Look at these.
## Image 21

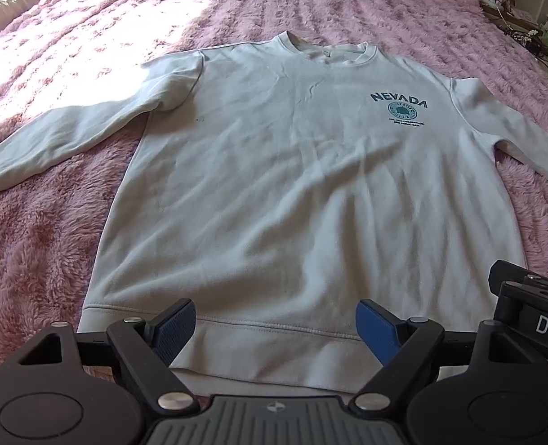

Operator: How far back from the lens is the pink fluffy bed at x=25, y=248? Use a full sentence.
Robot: In this image, the depth of the pink fluffy bed at x=25, y=248 is roughly 289 mm.
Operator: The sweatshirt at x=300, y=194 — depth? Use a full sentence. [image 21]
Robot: The scene depth at the sweatshirt at x=300, y=194 is 325 mm.
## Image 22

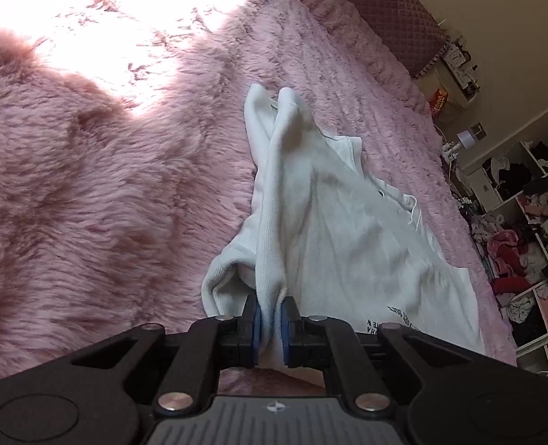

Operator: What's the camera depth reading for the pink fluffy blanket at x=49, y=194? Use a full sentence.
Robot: From the viewpoint of this photo, the pink fluffy blanket at x=49, y=194 is 119 mm away.
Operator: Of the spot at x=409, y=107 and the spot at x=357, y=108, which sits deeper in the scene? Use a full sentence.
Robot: In this photo, of the spot at x=409, y=107 and the spot at x=357, y=108, the more distant one is the spot at x=409, y=107.
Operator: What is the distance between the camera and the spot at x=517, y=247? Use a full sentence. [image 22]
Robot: The spot at x=517, y=247 has a depth from the camera of 2097 mm.
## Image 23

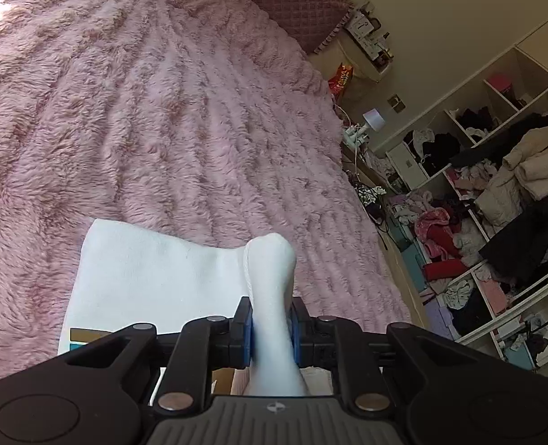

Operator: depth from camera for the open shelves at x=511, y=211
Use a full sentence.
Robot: Measured from the camera, the open shelves at x=511, y=211 are 1865 mm away.
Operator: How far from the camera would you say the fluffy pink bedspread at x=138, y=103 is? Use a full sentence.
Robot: Relative to the camera, the fluffy pink bedspread at x=138, y=103 sits at a depth of 441 mm.
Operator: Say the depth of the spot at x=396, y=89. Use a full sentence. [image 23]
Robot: From where the picture was taken, the spot at x=396, y=89 is about 2315 mm away.
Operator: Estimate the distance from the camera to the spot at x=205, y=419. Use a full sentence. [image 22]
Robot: The spot at x=205, y=419 sits 56 mm from the camera.
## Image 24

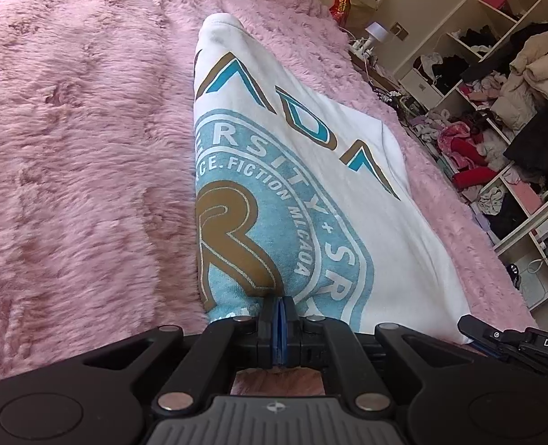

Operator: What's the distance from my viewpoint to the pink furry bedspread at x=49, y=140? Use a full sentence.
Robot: Along the camera's viewing axis, the pink furry bedspread at x=49, y=140 is 152 mm out.
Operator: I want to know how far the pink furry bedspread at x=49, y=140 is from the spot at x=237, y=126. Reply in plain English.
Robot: Straight-line distance, the pink furry bedspread at x=49, y=140 to the spot at x=237, y=126: 122 mm.
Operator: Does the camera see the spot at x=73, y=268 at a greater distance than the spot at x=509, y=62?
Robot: Nope.
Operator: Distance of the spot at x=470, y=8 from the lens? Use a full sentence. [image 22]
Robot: The spot at x=470, y=8 lies at roughly 1675 mm from the camera.
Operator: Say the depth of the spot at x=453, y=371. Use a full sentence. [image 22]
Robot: The scene depth at the spot at x=453, y=371 is 64 mm.
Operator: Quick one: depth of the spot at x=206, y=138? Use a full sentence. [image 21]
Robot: The range from the camera to the spot at x=206, y=138 is 383 mm.
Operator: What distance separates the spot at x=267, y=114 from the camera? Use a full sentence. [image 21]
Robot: Measured from the camera, the spot at x=267, y=114 is 416 mm away.
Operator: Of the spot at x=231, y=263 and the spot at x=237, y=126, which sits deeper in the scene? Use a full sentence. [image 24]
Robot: Checking the spot at x=231, y=263 against the spot at x=237, y=126, the farther from the camera turns out to be the spot at x=237, y=126.
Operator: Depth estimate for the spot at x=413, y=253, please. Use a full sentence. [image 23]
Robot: From where the picture was taken, the spot at x=413, y=253 is about 2213 mm away.
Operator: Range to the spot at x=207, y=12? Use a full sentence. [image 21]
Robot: The spot at x=207, y=12 has a depth from the camera of 695 mm.
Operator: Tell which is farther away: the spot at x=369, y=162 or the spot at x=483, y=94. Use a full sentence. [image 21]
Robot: Comparing the spot at x=369, y=162 with the spot at x=483, y=94, the object at greater depth is the spot at x=483, y=94.
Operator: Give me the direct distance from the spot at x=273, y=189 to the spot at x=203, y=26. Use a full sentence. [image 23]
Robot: The 3D distance between the spot at x=273, y=189 and the spot at x=203, y=26 comes to 765 mm.
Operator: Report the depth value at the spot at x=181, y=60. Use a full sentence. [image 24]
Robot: The camera is separated from the spot at x=181, y=60 by 303 mm.
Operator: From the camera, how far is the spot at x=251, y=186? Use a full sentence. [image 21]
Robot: From where the picture was taken, the spot at x=251, y=186 is about 332 mm away.
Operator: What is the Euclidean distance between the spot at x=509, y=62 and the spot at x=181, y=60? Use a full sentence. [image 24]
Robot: The estimated distance from the spot at x=181, y=60 to the spot at x=509, y=62 is 2635 mm.
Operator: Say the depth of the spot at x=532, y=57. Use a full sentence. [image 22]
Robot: As far as I can tell, the spot at x=532, y=57 is 1822 mm from the camera.
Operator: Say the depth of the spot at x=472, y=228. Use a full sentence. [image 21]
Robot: From where the picture was taken, the spot at x=472, y=228 is about 341 mm away.
